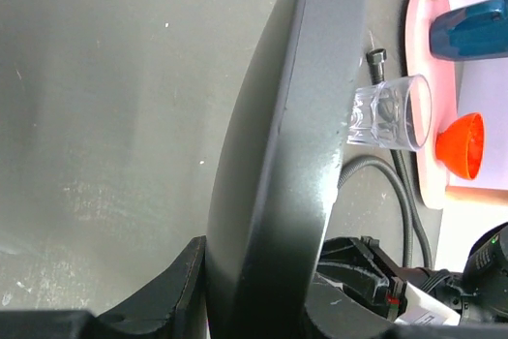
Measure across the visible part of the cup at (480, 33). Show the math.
Actual size ≈ 7.8 cm
Opposite edges: (472, 5), (487, 58)
Apparent size = sqrt((487 - 472)^2 + (58 - 5)^2) = 55 px
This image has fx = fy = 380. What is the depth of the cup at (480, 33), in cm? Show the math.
Distance = focal length * actual size / apparent size = 380 * 7.8 / 55 = 53.9 cm
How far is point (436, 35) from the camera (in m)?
0.568
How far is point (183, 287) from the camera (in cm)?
9.4
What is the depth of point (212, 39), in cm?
30.7
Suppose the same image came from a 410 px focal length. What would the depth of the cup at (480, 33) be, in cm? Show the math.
Distance = focal length * actual size / apparent size = 410 * 7.8 / 55 = 58.1 cm
